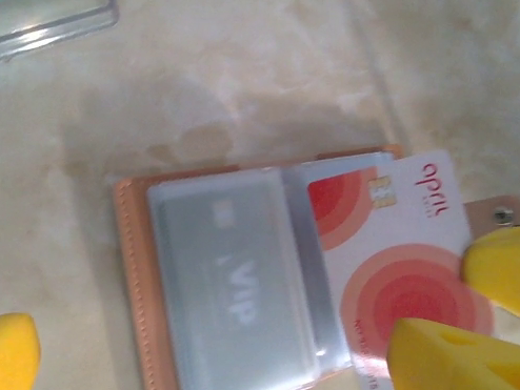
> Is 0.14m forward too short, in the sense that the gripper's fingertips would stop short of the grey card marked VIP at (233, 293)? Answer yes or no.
No.
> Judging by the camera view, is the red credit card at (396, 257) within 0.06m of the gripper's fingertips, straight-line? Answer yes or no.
No.
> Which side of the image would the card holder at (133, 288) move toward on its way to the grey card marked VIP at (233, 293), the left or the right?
Right.
